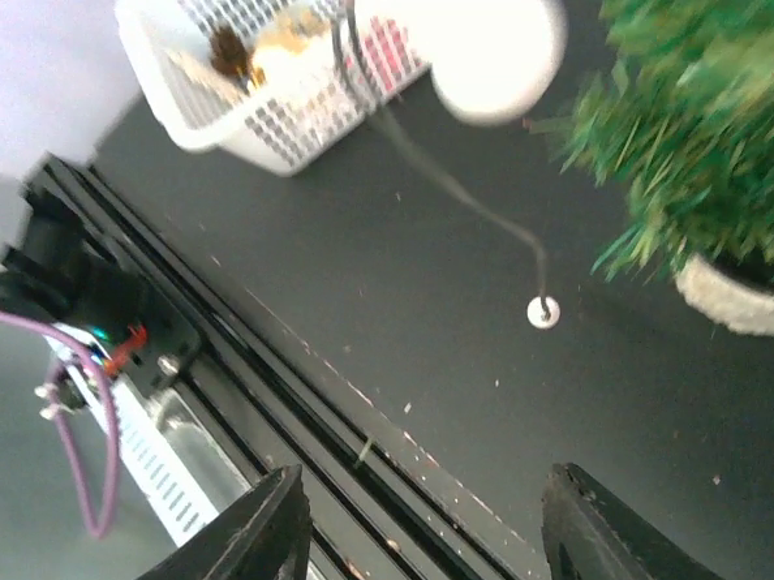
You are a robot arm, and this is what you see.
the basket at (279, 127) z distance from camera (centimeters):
39
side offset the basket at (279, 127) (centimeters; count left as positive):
11
